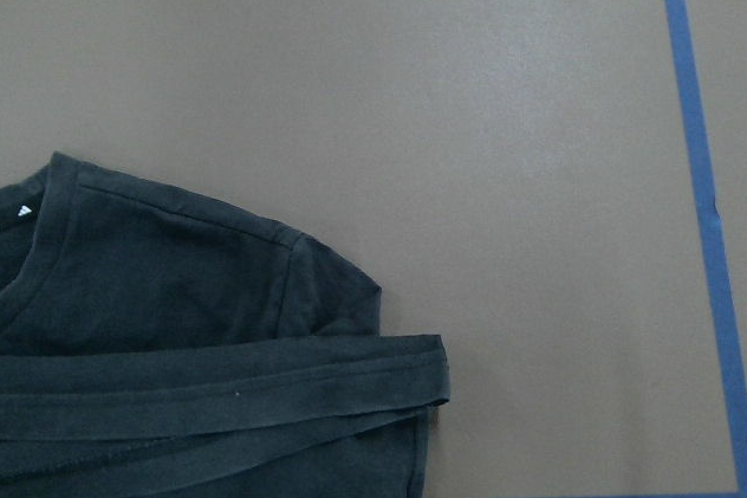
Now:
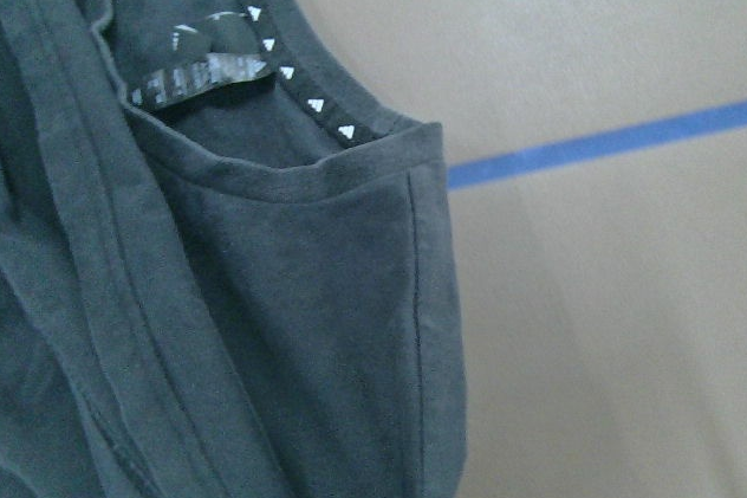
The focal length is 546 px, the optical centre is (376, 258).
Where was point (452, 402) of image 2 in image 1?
out of view
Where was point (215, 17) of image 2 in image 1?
out of view
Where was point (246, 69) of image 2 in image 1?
out of view
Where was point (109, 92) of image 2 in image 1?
out of view
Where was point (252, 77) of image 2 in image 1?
out of view
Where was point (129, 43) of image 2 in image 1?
out of view
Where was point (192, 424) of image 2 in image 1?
out of view
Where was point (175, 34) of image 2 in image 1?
out of view
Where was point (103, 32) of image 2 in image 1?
out of view
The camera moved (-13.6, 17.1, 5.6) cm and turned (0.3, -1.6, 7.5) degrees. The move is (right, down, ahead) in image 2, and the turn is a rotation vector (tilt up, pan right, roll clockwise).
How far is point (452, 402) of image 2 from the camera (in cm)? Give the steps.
Same point in image 1: out of view, so can't triangulate
Estimated depth ≈ 17.2 cm
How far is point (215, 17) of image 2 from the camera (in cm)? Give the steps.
Same point in image 1: out of view, so can't triangulate
Estimated depth ≈ 22.5 cm
